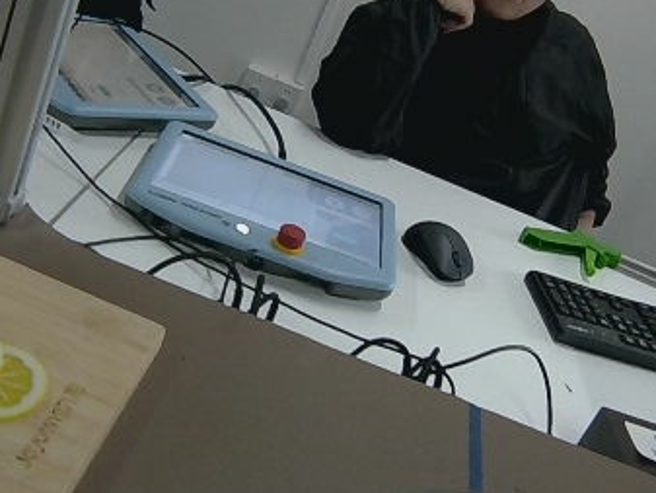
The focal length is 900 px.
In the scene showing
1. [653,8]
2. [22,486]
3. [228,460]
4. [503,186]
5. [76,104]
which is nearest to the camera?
[22,486]

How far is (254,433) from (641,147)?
2.26 metres

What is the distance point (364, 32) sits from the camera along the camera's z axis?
53.24 inches

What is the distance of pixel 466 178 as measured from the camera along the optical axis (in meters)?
1.42

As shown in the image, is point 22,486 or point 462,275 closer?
point 22,486

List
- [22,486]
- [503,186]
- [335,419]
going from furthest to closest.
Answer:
[503,186]
[335,419]
[22,486]

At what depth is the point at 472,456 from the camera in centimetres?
63.7

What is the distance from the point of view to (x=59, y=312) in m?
0.57

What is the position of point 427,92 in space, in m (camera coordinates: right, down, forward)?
(0.158, -0.245, 1.419)

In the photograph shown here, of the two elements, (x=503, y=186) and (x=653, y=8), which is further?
(x=653, y=8)

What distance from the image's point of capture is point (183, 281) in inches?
34.10

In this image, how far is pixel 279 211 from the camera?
3.295 ft

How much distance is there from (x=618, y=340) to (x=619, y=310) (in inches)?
3.23

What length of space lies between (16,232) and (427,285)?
0.53m

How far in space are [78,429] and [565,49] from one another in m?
1.20

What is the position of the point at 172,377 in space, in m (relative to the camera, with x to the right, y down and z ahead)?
(-0.100, 0.083, 0.589)

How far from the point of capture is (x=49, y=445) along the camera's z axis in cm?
48.3

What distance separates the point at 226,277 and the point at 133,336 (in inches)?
12.69

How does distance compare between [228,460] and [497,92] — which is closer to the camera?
[228,460]

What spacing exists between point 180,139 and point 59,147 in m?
0.14

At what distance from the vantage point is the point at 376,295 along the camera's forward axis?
0.95 meters

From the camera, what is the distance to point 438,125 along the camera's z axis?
1.42 m

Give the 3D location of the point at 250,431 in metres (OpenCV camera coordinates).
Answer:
(-0.049, 0.115, 0.575)
